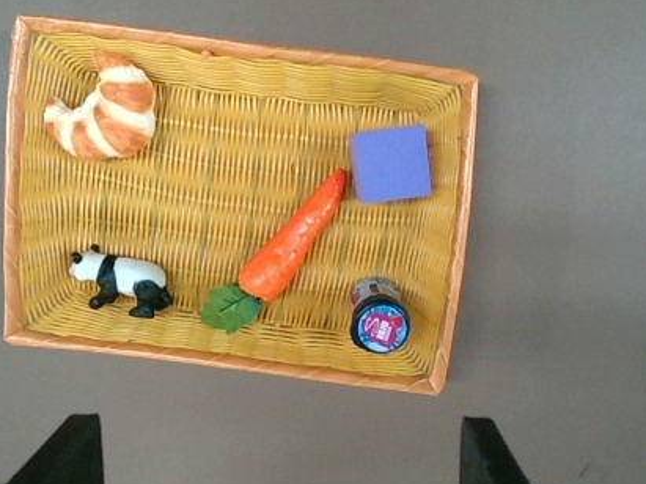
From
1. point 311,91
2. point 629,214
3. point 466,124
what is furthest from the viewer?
point 629,214

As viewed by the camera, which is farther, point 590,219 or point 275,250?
point 590,219

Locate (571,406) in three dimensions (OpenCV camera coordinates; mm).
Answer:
(248, 164, 612)

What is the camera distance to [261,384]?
0.607 meters

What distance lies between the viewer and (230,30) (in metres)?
0.560

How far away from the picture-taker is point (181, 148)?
0.570 meters

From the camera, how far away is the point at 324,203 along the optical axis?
54.9 centimetres

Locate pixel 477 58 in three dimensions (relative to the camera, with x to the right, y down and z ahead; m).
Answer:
(0.144, -0.172, 0.565)

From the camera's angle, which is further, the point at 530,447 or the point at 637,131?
the point at 530,447

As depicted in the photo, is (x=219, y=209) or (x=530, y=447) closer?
(x=219, y=209)

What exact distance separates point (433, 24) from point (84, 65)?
0.322 meters

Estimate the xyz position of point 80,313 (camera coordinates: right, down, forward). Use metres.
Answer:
(-0.225, 0.066, 0.565)

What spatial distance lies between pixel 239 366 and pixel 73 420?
39.2 centimetres

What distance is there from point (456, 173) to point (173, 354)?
0.954 ft

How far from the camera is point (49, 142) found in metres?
0.545

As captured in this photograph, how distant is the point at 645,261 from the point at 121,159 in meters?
0.512

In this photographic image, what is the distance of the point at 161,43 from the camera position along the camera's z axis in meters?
0.501

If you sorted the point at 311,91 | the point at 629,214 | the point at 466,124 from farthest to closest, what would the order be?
the point at 629,214 → the point at 311,91 → the point at 466,124

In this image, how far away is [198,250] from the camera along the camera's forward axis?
584 mm

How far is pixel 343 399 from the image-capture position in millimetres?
610

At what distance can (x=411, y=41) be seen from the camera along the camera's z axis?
562 mm

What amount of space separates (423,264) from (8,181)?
37.1cm

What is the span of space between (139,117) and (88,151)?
55mm
